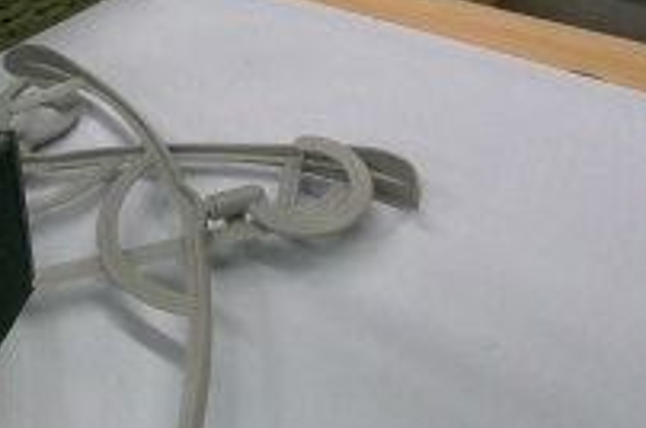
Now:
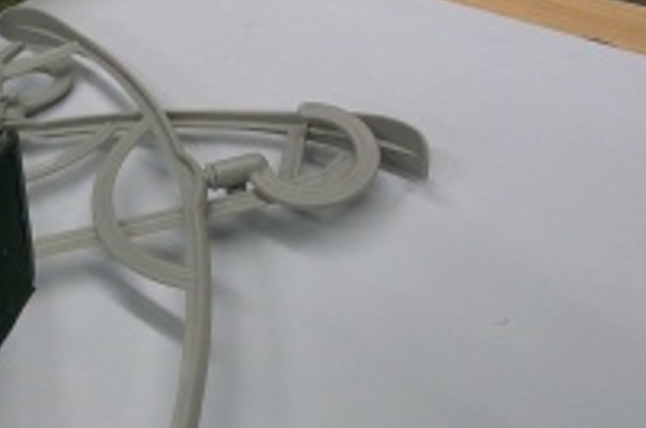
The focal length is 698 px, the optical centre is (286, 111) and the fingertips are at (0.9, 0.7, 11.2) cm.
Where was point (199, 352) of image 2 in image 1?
[200, 375]
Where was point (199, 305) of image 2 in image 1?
[201, 329]
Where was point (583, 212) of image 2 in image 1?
[571, 238]
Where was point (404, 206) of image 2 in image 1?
[397, 234]
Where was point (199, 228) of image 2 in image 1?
[201, 256]
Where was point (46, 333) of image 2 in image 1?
[51, 360]
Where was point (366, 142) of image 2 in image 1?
[360, 173]
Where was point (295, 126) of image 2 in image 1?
[292, 158]
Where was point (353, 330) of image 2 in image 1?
[348, 354]
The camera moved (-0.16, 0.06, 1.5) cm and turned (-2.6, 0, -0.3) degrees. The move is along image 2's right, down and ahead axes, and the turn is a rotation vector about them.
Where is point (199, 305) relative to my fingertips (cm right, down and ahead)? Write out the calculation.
Same point in image 1: (201, 329)
Lens distortion: small, but the point shifts too little to triangulate reliably
Estimated depth ≈ 26.7 cm
Right of the camera = (x - centre x) × depth / focal length = (199 - 286) × 26.7 / 698 = -3.3 cm
Down from the camera = (y - centre y) × depth / focal length = (305 - 111) × 26.7 / 698 = 7.4 cm
Offset = (right, down, depth) - fingertips = (-3.3, 7.4, 26.7) - (0.9, 0.7, 11.2) = (-4.2, 6.7, 15.5) cm
If I closed now, would that point be between the fingertips? no
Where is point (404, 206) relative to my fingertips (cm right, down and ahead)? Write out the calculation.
Same point in image 1: (397, 234)
Lens distortion: small
Without the rotation = (397, 234) rotated by (2.6, 0, 0.3) degrees = (396, 202)
Shift in x = 396 - 404 = -8 px, too small to triangulate
Estimated depth ≈ 33.0 cm
Right of the camera = (x - centre x) × depth / focal length = (404 - 286) × 33.0 / 698 = 5.6 cm
Down from the camera = (y - centre y) × depth / focal length = (206 - 111) × 33.0 / 698 = 4.5 cm
Offset = (right, down, depth) - fingertips = (5.6, 4.5, 33.0) - (0.9, 0.7, 11.2) = (4.7, 3.8, 21.8) cm
If I closed now, would that point be between the fingertips? no
